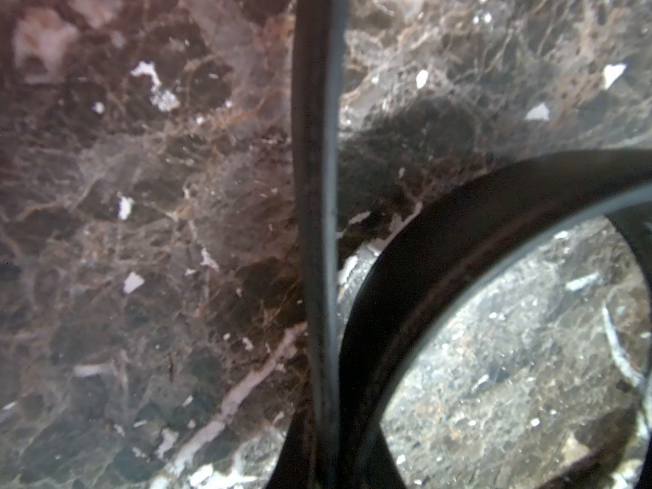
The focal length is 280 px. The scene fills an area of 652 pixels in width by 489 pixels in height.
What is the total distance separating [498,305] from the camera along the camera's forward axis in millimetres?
101

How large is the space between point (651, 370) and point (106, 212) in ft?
0.690

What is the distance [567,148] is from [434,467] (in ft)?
0.398

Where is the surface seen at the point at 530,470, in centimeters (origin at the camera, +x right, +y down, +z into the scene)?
(8.8, 9.0, 12.2)

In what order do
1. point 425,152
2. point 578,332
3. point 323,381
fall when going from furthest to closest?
point 578,332, point 425,152, point 323,381

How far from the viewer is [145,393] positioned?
0.093 m

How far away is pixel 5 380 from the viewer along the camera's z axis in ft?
0.286

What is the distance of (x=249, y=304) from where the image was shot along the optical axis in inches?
3.55

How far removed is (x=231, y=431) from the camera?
0.100m

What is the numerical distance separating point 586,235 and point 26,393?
0.618 feet

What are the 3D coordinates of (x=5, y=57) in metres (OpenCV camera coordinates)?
(-0.077, -0.042, 0.069)

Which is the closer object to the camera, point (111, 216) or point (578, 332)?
point (111, 216)

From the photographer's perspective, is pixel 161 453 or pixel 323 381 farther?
pixel 161 453

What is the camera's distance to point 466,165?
3.46 inches

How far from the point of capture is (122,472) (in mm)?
99

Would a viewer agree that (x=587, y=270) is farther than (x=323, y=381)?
Yes

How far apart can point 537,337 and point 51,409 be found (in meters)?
0.165

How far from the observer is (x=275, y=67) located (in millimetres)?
76

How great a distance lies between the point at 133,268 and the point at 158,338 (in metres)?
0.021

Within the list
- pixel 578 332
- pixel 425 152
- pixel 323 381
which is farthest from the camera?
pixel 578 332

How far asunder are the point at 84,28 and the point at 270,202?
5.9 cm

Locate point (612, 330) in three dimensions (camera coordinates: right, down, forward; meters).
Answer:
(0.114, 0.032, 0.110)

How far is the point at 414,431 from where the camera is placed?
110 millimetres
